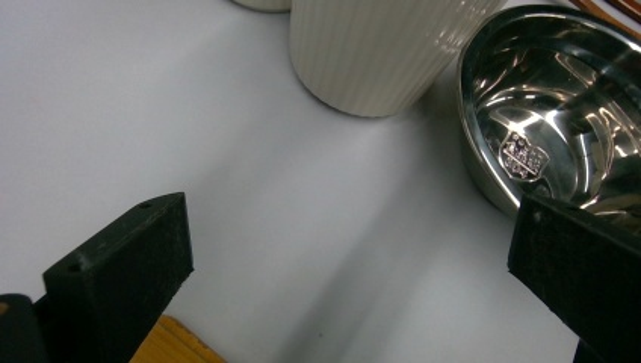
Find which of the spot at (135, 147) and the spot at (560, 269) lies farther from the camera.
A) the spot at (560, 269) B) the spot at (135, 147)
B) the spot at (135, 147)
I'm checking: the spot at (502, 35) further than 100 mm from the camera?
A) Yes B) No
A) Yes
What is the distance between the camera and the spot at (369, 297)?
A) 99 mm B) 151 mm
B) 151 mm
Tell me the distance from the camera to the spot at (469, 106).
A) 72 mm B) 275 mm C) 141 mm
C) 141 mm
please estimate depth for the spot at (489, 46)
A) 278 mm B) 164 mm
B) 164 mm
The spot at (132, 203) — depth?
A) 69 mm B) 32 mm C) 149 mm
C) 149 mm
